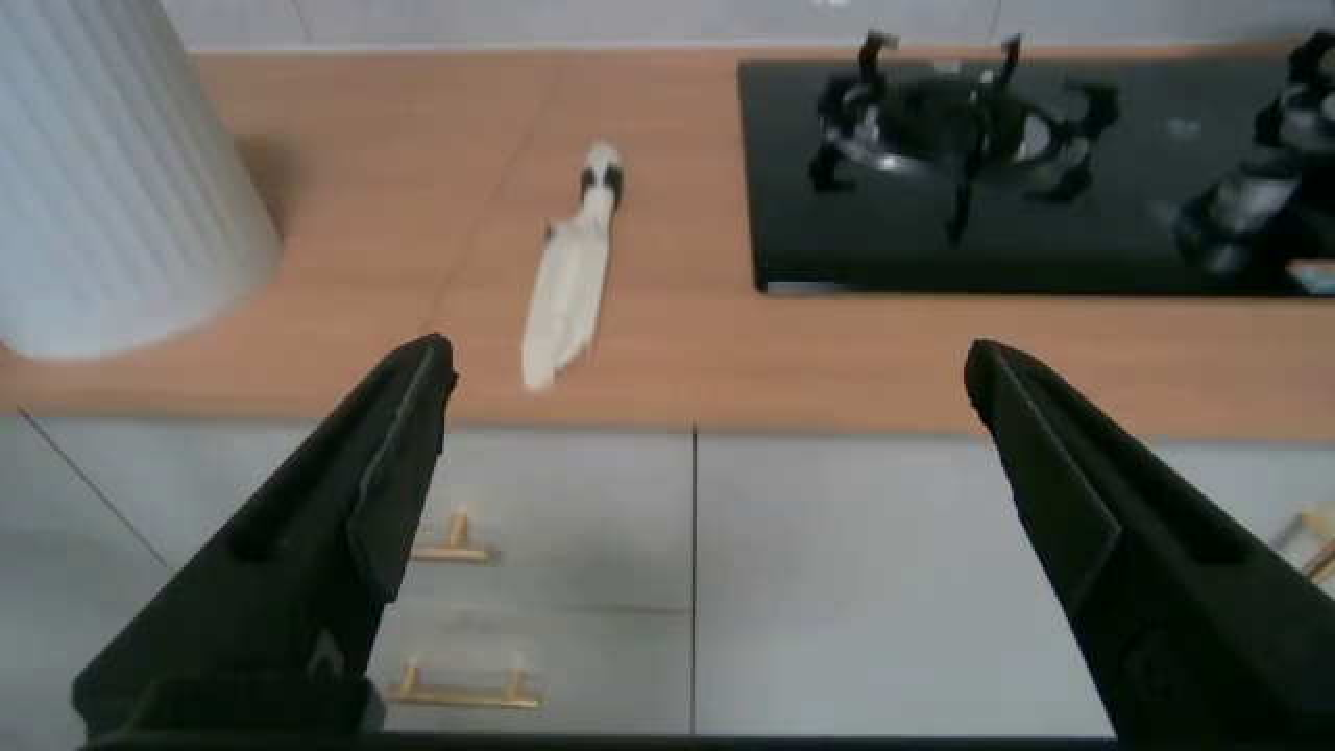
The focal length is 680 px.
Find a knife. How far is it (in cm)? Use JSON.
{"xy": [568, 293], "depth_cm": 41.5}
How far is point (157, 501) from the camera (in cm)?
47.4
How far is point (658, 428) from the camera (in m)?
0.385
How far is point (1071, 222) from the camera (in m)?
0.498
